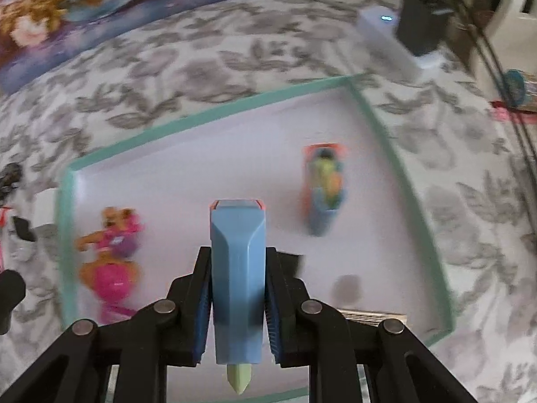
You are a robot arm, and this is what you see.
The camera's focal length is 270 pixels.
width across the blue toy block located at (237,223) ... 0.017m
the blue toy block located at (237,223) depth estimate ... 0.088m
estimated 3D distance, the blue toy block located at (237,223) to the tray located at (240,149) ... 0.158m
